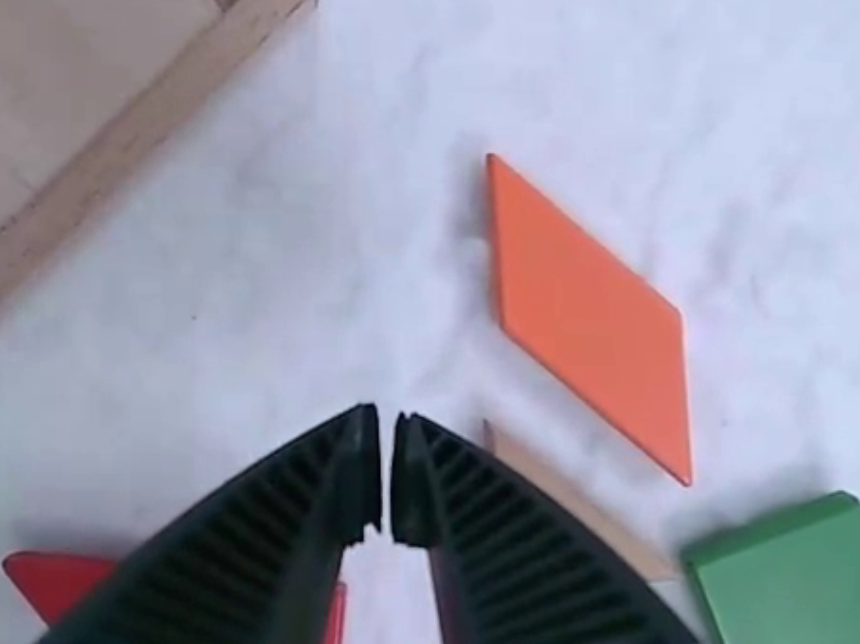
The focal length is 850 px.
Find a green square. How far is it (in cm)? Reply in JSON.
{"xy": [802, 595], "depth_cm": 16.5}
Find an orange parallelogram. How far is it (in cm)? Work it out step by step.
Location: (591, 315)
Endpoints: (545, 371), (633, 269)
Apparent size = √((633 − 545)² + (371 − 269)²) = 135 px
Actual size ≈ 2.6 cm
Depth = focal length × actual size / apparent size = 850 × 2.6 / 135 = 16.4 cm
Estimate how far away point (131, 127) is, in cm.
17.2
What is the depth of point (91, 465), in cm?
17.3
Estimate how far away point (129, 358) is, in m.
0.172
